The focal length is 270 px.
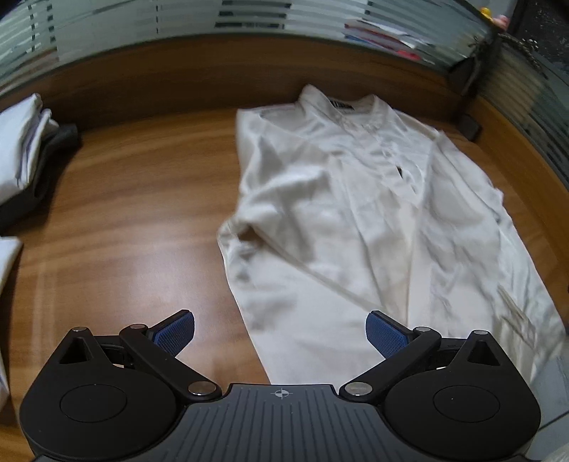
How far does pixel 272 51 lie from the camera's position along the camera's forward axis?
0.35 meters

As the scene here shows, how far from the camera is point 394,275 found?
0.26 m

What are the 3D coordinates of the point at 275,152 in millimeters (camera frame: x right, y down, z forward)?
(-11, -118, 333)

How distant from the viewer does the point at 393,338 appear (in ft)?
0.34

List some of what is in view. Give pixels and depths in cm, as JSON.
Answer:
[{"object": "white long-sleeved shirt", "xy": [355, 213], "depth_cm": 30.5}, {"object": "wooden desk", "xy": [124, 213], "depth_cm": 26.2}]

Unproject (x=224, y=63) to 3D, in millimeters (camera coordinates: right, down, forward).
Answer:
(-98, -291, 351)

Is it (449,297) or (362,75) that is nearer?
(449,297)

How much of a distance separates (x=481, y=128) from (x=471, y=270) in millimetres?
503

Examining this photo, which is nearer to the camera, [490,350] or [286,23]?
[490,350]

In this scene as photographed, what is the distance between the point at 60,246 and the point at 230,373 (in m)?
0.24

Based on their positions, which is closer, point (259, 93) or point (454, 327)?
point (454, 327)

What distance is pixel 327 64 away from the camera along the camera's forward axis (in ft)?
1.28

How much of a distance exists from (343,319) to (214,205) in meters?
0.18

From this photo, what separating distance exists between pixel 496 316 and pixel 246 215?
1.054 feet

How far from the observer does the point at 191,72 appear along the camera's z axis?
34.6 centimetres

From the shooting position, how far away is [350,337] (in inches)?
8.77

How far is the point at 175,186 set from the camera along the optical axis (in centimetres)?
29.4

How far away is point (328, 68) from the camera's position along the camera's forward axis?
0.40 m
